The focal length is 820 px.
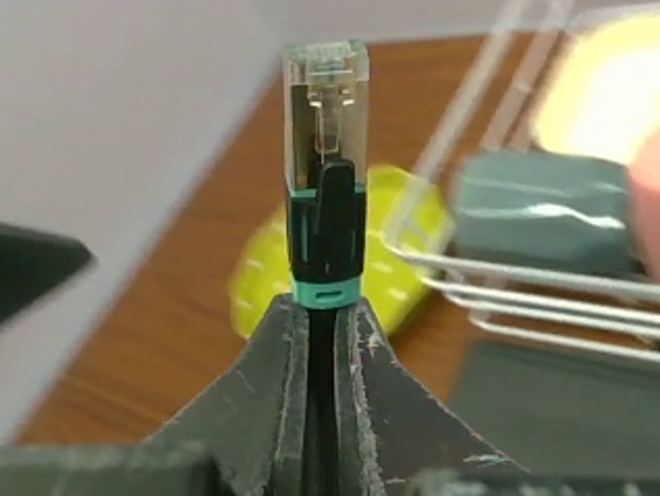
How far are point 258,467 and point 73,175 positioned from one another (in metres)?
0.793

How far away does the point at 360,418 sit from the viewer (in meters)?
0.090

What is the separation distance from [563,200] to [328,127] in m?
0.390

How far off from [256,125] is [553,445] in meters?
0.548

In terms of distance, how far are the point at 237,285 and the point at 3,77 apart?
300mm

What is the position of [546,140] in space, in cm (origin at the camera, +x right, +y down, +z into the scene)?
(15.5, -7.7, 58.1)

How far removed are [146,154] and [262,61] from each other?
0.198 metres

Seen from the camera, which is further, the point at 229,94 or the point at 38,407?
the point at 229,94

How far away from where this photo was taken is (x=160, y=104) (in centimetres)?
88.7

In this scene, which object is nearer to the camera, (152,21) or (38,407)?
(38,407)

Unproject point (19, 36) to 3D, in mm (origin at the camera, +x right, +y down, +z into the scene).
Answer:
(-294, -201, 763)

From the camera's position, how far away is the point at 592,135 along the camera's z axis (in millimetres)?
587

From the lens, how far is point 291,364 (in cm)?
10.9

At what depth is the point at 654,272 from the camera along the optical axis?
0.469 m

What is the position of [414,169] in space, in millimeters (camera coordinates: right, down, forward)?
(74, -70, 723)

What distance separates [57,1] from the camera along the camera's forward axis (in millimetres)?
784

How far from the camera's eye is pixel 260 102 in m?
0.942

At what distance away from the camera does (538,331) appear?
1.804 feet

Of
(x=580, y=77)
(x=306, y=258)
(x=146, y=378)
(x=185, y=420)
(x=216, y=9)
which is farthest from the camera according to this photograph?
(x=216, y=9)

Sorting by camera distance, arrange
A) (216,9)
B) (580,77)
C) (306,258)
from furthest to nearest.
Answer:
(216,9), (580,77), (306,258)

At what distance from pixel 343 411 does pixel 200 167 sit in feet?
2.765

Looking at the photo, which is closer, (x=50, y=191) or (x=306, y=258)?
(x=306, y=258)

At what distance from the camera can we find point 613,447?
1.473 ft
